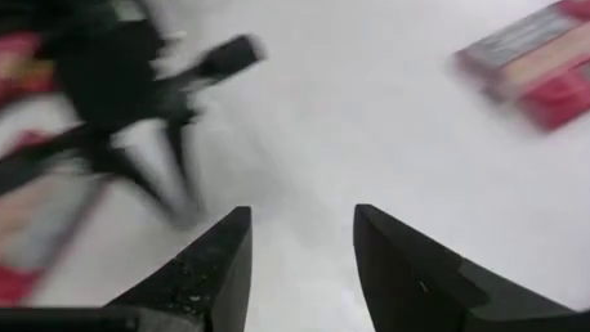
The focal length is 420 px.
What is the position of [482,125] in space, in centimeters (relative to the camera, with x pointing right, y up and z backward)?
(15.4, 3.4, -35.7)

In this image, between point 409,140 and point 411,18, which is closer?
point 409,140

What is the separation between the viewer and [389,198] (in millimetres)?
323

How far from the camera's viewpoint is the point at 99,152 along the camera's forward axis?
0.764ft

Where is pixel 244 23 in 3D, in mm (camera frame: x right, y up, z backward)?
(-55, 154, -443)

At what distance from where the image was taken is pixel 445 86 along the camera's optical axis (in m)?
0.381

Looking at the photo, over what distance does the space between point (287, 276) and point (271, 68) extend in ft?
0.670

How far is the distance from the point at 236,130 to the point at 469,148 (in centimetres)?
19.2

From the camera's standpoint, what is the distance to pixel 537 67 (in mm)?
371

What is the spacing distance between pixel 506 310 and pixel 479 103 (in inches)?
13.54

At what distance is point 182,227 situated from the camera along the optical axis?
31.4 centimetres

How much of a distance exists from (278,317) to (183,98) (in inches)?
6.10

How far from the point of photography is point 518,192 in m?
0.323

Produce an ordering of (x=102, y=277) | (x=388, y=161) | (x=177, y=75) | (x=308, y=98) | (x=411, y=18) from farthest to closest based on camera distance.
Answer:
1. (x=411, y=18)
2. (x=308, y=98)
3. (x=388, y=161)
4. (x=102, y=277)
5. (x=177, y=75)

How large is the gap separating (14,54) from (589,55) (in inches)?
21.78

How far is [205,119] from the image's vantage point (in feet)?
1.220

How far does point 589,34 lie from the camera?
390 millimetres

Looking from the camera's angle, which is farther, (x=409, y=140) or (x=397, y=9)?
(x=397, y=9)

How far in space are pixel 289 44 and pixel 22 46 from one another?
0.946 feet

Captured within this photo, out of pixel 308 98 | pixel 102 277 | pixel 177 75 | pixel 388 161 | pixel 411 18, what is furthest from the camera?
pixel 411 18

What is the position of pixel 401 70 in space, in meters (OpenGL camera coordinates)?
(0.098, 0.090, -0.396)

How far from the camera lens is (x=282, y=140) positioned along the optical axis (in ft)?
1.168

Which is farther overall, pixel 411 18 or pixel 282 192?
pixel 411 18
